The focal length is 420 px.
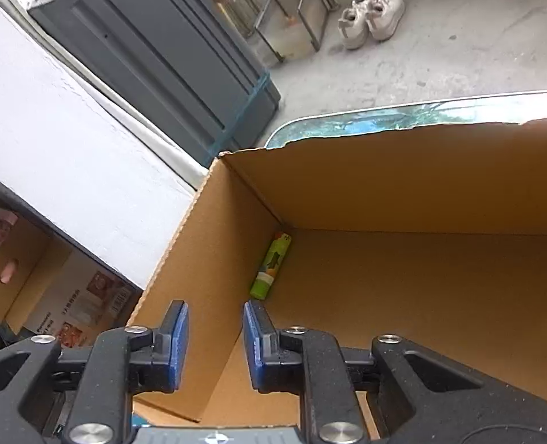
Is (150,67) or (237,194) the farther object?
(150,67)

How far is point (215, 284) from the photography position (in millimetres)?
347

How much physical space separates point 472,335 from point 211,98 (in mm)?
1082

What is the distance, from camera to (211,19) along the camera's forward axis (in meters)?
1.154

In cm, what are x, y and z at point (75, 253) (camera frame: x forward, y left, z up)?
(106.3, 52.6, -8.6)

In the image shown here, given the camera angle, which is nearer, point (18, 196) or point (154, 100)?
point (18, 196)

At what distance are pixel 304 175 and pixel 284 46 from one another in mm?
1429

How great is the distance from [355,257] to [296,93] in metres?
1.224

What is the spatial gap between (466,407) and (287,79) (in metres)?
1.595

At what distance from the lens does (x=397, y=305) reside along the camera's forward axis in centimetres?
29.7

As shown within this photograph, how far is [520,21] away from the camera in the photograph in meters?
1.099

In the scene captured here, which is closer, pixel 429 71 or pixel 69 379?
pixel 69 379

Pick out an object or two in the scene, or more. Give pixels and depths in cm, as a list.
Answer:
- green tube (270,265): 37.7 cm

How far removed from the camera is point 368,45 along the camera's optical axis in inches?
56.03

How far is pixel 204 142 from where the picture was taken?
119.0cm

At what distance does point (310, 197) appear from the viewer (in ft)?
1.133

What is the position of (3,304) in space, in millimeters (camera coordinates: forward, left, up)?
(904, 664, -211)

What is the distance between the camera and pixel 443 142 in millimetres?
234
